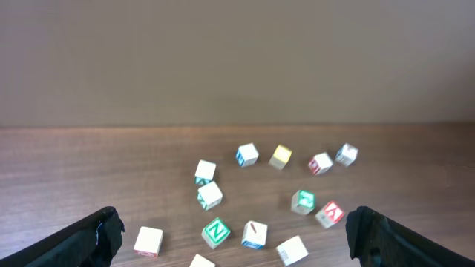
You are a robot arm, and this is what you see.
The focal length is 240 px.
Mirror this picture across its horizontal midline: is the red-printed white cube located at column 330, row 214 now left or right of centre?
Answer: right
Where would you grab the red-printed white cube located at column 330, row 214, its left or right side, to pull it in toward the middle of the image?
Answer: left
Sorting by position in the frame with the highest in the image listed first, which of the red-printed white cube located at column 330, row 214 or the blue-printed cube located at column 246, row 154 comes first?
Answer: the blue-printed cube
